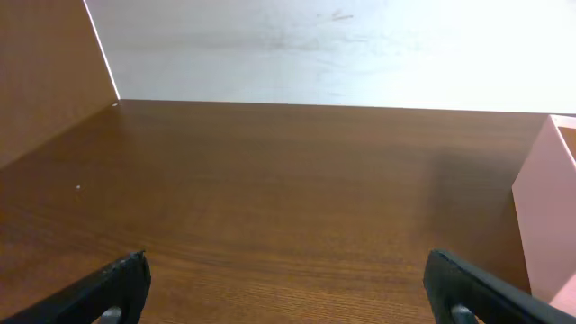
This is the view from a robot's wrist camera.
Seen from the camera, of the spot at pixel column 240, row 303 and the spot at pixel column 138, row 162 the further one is the spot at pixel column 138, row 162.
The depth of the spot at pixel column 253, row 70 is 60.9 centimeters.
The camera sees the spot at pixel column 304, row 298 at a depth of 26.4 centimeters.
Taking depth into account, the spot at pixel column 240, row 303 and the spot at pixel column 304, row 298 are 5.8 centimeters apart.
